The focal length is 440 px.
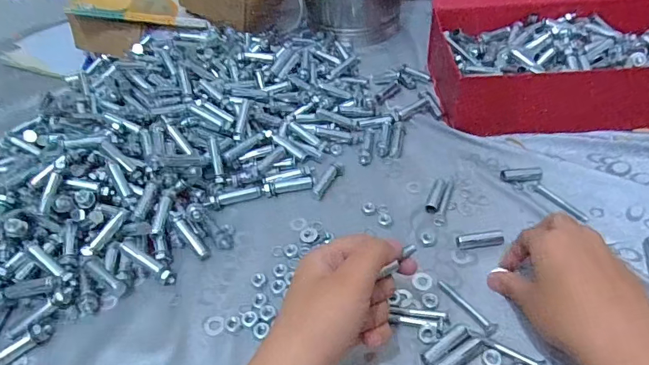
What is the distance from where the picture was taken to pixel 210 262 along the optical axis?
38.8 cm

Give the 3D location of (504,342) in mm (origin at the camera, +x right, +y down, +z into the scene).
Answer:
(129, 115, 314)

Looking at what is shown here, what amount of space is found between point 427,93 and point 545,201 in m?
0.205

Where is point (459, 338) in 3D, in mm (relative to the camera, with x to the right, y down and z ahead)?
(98, 113, 315)

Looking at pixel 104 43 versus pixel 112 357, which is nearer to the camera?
pixel 112 357

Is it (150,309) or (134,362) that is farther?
(150,309)

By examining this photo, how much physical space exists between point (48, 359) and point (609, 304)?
0.390 meters

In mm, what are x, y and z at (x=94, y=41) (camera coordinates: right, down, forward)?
(-356, -218, 675)

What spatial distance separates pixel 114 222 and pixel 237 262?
4.83 inches

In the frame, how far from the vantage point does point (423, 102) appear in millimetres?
541

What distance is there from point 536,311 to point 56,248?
0.394 meters

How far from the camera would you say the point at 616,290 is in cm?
25.8

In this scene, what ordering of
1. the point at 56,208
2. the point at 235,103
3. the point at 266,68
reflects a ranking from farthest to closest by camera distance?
the point at 266,68
the point at 235,103
the point at 56,208

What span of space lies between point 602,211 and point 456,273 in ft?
0.523

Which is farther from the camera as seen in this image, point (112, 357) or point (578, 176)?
point (578, 176)

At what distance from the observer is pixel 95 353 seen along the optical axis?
0.336 meters

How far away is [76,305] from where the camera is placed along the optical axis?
1.173ft

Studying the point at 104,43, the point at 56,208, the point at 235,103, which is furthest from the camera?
the point at 104,43

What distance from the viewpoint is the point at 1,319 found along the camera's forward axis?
355mm

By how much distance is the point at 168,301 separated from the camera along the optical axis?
1.187ft

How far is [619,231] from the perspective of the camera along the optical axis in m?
0.389

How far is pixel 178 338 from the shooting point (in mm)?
338

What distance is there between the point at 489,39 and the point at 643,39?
186mm
